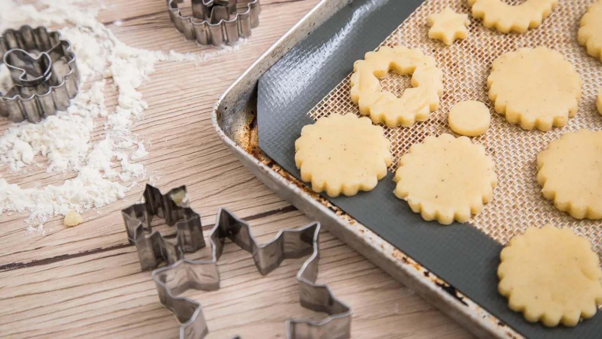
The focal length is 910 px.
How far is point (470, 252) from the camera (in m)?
0.436
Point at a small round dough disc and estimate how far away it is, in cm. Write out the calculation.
Position in the image: (342, 154)
Opposite edges: (295, 154), (390, 153)
Span in pixels = √((390 − 295)² + (154 − 153)²) = 95 px
Actual span ≈ 4.8 cm
Distance from the camera = focal length × actual span / span in pixels = 910 × 4.8 / 95 = 46.0 cm
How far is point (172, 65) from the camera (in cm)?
52.2
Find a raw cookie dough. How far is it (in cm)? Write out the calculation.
Position in the image: (445, 178)
Opposite edges: (395, 178), (496, 178)
Span in pixels = 496 − 395 = 101 px
Actual span ≈ 5.0 cm
Distance from the camera = focal length × actual span / span in pixels = 910 × 5.0 / 101 = 45.0 cm
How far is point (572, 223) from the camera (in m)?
0.445
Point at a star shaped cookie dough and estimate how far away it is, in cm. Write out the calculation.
Position in the image: (448, 26)
Opposite edges: (430, 27), (469, 24)
Span in pixels = √((469 − 430)² + (27 − 24)²) = 39 px
Actual span ≈ 2.2 cm
Distance from the camera = focal length × actual span / span in pixels = 910 × 2.2 / 39 = 51.3 cm
